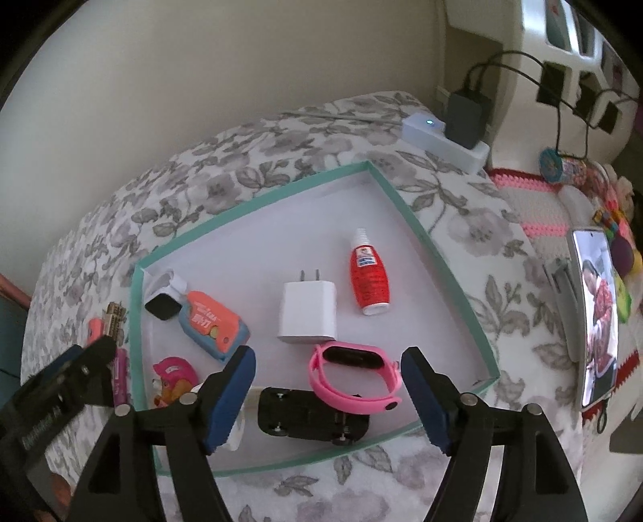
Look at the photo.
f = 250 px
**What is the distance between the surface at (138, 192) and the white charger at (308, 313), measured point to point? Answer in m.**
0.47 m

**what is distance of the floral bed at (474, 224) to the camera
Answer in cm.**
Roughly 21 cm from the viewpoint.

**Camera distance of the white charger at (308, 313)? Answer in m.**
The camera is 0.17 m from the white charger at (308, 313).

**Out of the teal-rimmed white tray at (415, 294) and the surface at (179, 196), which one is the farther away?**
It would be the surface at (179, 196).

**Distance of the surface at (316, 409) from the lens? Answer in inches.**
6 in, roughly.

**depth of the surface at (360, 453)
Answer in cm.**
Estimated at 15 cm.

